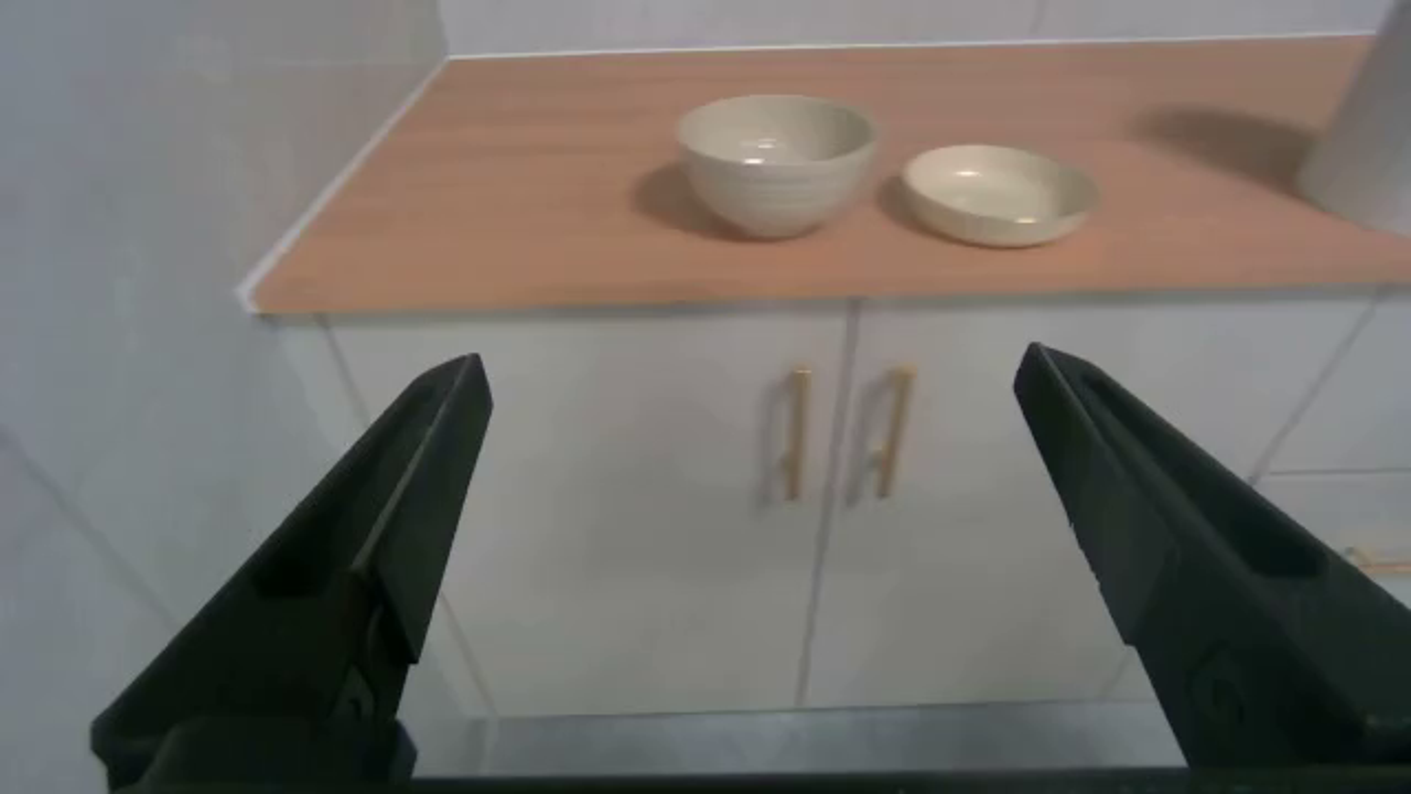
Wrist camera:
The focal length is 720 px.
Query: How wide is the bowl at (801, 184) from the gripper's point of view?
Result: 12.5 cm
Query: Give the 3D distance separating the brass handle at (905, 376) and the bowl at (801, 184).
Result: 17.5 cm
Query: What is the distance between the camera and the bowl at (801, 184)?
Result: 48.3 cm
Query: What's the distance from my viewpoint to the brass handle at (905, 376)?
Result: 56.5 cm
